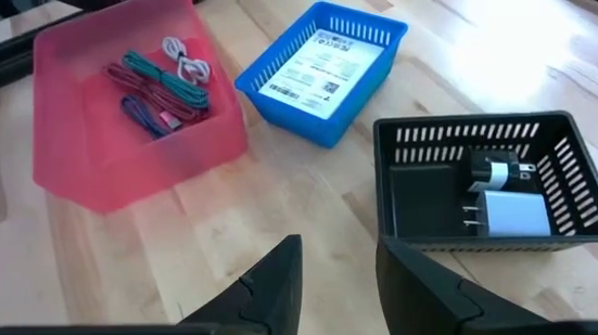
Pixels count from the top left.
Query: how far is the black basket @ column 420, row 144 away from the gripper tips
Result: Approximately 224 mm.
Query: how far is the pink tray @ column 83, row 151 away from the gripper tips
Result: Approximately 385 mm.
